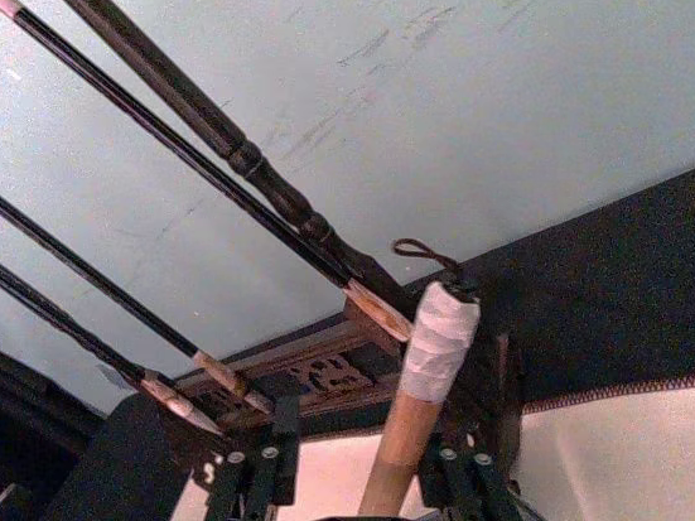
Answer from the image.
* **camera-to-pixel (155, 472) distance:** 57.2 centimetres
* **depth difference (pixel (501, 240) farther than pixel (609, 11)):** 12.7 centimetres
* **further back: pixel (367, 192) or pixel (551, 136):** pixel (367, 192)
* **far object pixel (38, 102) vs pixel (157, 134):** pixel (38, 102)
* **line length pixel (551, 136) to pixel (155, 472):** 54.4 centimetres
